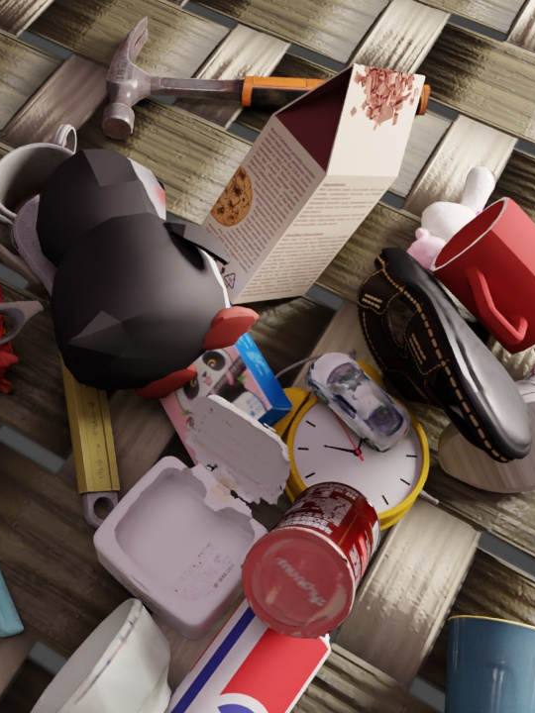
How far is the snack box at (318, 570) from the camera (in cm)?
61.6
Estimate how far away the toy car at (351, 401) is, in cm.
68.7
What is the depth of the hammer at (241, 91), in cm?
89.8
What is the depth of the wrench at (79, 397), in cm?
72.6
